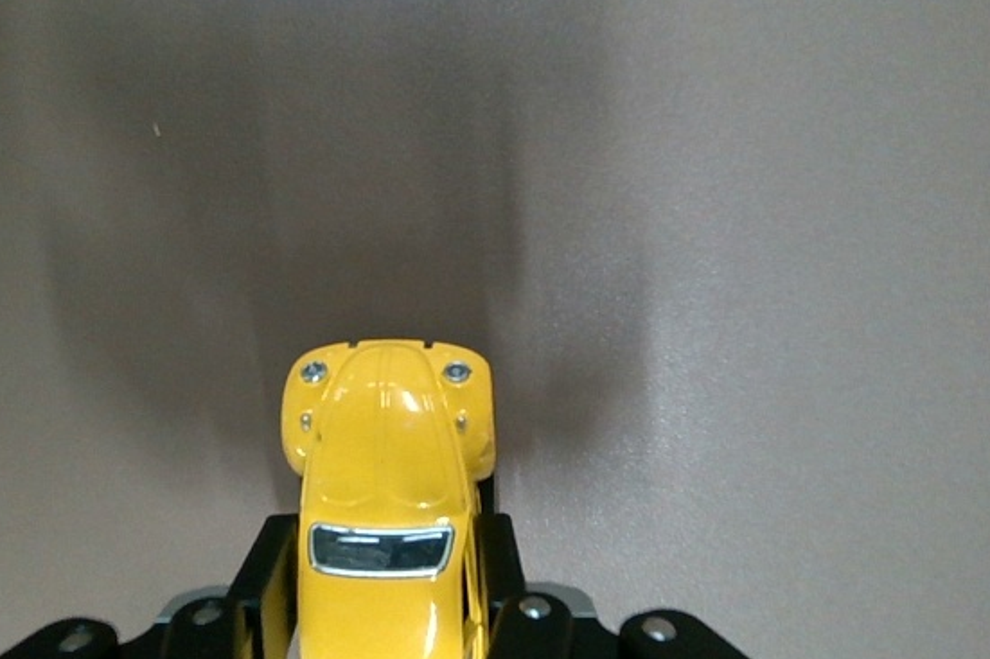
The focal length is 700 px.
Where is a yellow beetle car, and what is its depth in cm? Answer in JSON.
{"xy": [388, 417], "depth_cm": 13.8}
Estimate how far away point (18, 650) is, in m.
0.105
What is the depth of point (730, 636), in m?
0.168
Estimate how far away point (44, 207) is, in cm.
16.4
